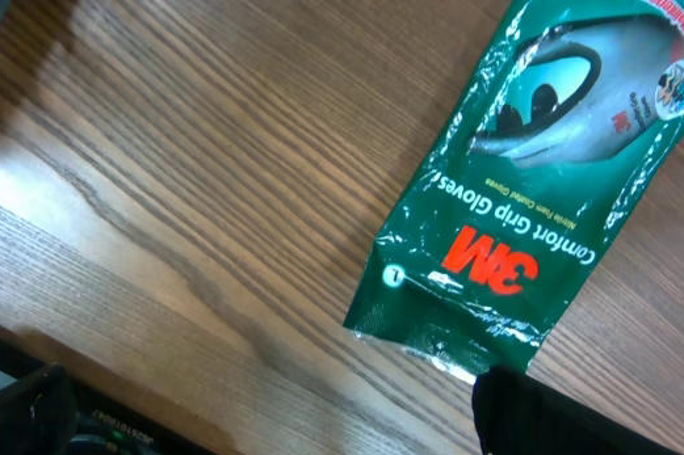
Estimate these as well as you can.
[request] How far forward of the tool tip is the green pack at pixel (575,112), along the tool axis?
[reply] About 17.2 centimeters along the axis.
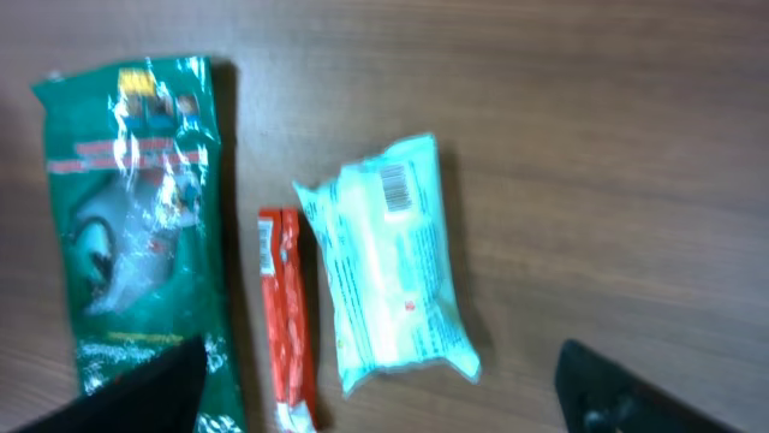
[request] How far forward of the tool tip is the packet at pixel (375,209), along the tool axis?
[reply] About 10.4 centimeters along the axis.
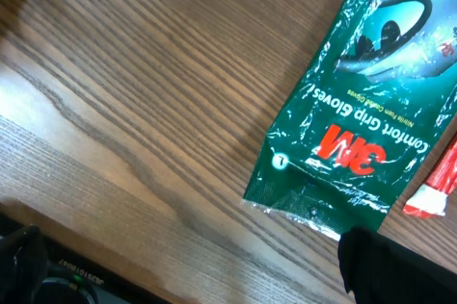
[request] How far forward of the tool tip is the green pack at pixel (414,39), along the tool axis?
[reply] About 17.2 centimeters along the axis.
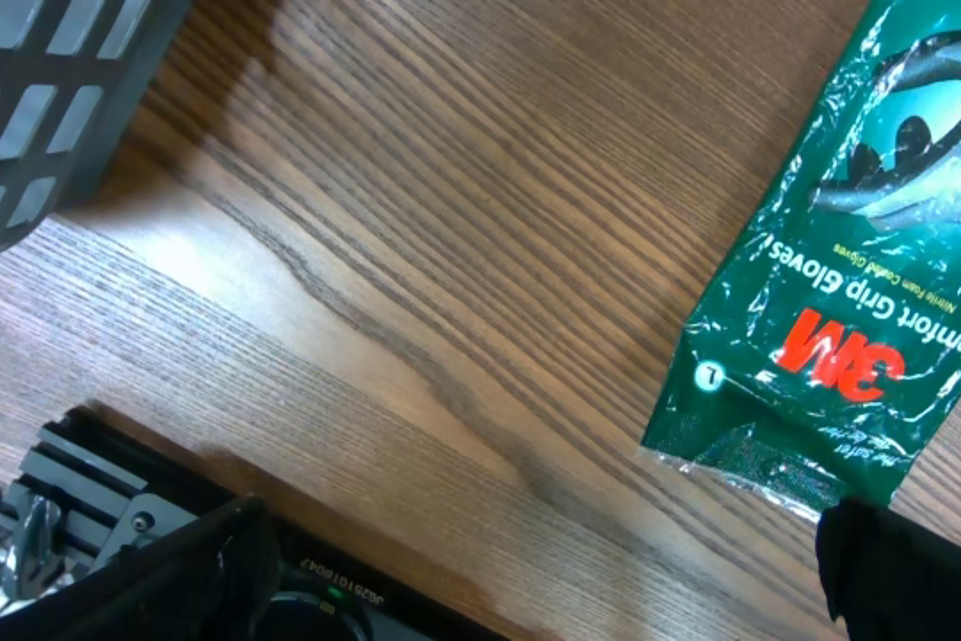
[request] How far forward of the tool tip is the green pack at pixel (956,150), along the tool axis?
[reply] About 17.2 centimeters along the axis.
